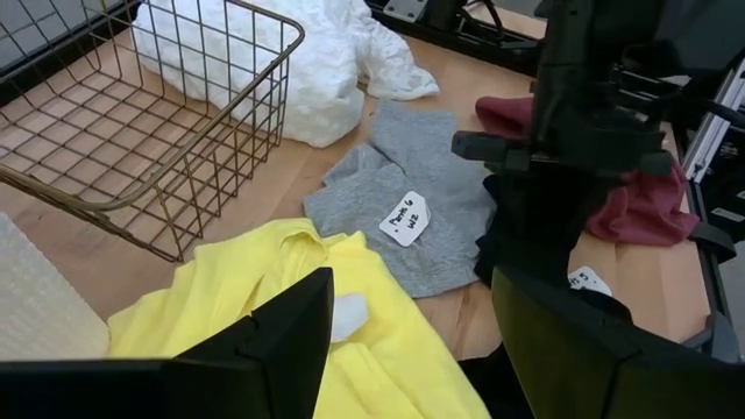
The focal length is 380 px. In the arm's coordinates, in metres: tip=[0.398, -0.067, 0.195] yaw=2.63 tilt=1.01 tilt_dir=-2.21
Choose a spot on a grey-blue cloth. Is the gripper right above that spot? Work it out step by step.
Grey-blue cloth: at (406, 215)
Where the gripper would land: (347, 391)
Offset right in the image ~ 0.052 m
Offset up in the image ~ 0.160 m
Image right, in the arm's axes = (cos(yaw), sin(yaw)) = (cos(2.63), sin(2.63)) = (-0.872, 0.490)
Image up, in the arm's axes = (-sin(yaw), cos(yaw)) = (-0.490, -0.872)
Move = offset right * image right + offset up * image up = 0.052 * (-0.872, 0.490) + 0.160 * (-0.490, -0.872) = (-0.124, -0.114) m
Target = tip + move = (0.398, -0.067) + (-0.124, -0.114) = (0.274, -0.181) m
Distance to move = sqrt((-0.124)**2 + (-0.114)**2) = 0.168 m
Lined up (within 0.02 m)? 0.168 >= 0.02, so no
